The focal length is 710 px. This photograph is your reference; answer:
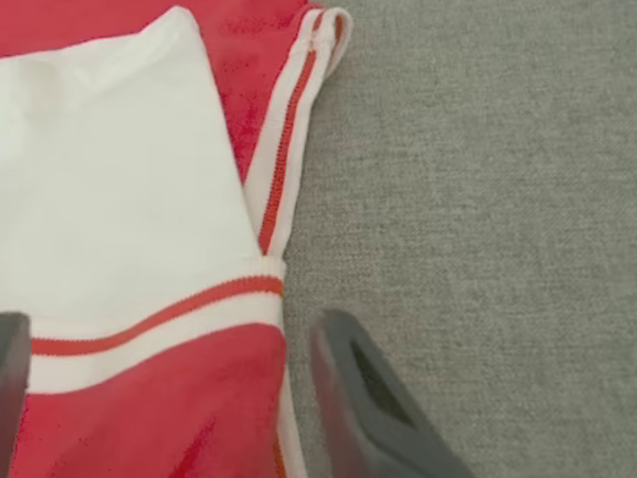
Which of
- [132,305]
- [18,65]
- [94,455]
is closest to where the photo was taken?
[94,455]

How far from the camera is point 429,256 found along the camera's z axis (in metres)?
0.173

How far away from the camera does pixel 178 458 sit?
0.390ft

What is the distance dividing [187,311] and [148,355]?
0.47 inches

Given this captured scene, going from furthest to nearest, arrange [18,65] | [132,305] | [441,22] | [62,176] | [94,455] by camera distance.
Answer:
[441,22] → [18,65] → [62,176] → [132,305] → [94,455]

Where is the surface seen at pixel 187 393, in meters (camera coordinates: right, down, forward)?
(-0.024, 0.028, 0.127)

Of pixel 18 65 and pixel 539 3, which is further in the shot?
pixel 539 3

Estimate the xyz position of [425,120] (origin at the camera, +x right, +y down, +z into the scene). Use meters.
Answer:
(0.027, -0.031, 0.197)

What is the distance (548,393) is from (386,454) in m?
0.083

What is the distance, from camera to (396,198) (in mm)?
183

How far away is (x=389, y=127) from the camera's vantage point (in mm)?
196

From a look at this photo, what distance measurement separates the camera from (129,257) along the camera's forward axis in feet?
0.512

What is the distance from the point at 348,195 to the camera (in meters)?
0.183

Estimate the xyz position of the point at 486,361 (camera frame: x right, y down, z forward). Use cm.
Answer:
(3.5, 2.6, 15.8)

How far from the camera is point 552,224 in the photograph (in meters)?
0.178

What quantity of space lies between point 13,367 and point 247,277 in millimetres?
57

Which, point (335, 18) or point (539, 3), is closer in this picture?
point (335, 18)

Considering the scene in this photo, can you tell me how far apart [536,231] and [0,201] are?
132 mm

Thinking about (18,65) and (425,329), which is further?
(18,65)

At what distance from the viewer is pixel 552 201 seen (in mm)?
182

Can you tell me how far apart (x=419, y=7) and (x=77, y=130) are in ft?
0.364

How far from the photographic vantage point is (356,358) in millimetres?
97

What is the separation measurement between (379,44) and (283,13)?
0.029m
